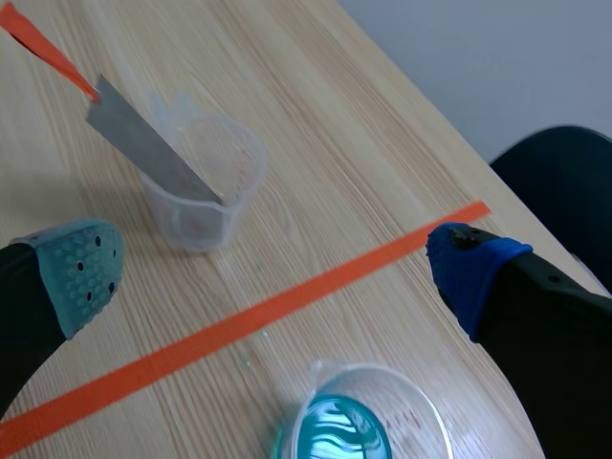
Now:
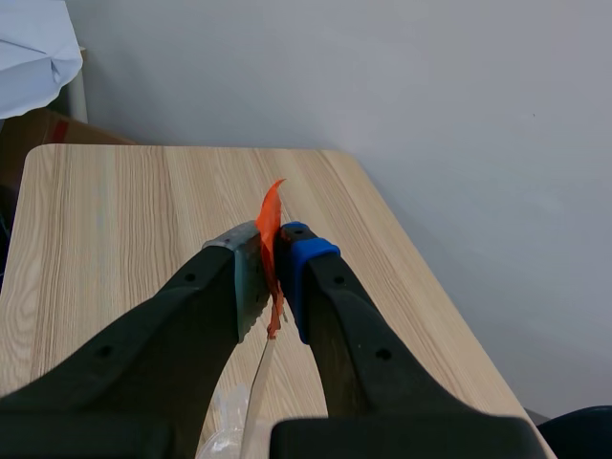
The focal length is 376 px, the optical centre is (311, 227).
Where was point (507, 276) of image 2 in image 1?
[451, 77]
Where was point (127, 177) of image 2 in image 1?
out of view
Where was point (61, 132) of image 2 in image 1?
out of view
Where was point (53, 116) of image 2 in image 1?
out of view
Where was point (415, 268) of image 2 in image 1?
[358, 38]
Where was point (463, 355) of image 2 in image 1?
[412, 106]
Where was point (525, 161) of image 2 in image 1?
out of view
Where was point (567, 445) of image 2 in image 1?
[509, 176]
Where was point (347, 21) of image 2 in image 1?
out of view
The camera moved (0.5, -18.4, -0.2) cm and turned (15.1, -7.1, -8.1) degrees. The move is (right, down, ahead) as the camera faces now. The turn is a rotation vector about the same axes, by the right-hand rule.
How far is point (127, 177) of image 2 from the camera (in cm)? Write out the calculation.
Match in image 1: out of view, so can't triangulate
Estimated depth ≈ 58.7 cm
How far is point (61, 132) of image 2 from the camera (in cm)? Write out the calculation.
Match in image 1: out of view, so can't triangulate
Estimated depth ≈ 83.1 cm
